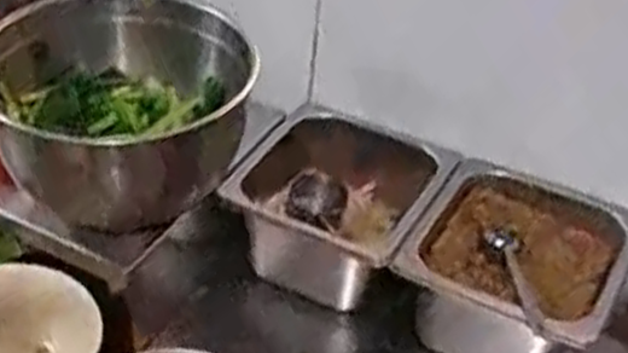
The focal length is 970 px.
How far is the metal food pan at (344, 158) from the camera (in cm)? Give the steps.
Endpoints: (375, 123), (263, 278)
Real size ≈ 17.5 cm
Size in pixels = √((375 − 263)² + (278 − 123)²) = 191 px
Distance from the camera = focal length × real size / size in pixels = 970 × 17.5 / 191 = 88.9 cm
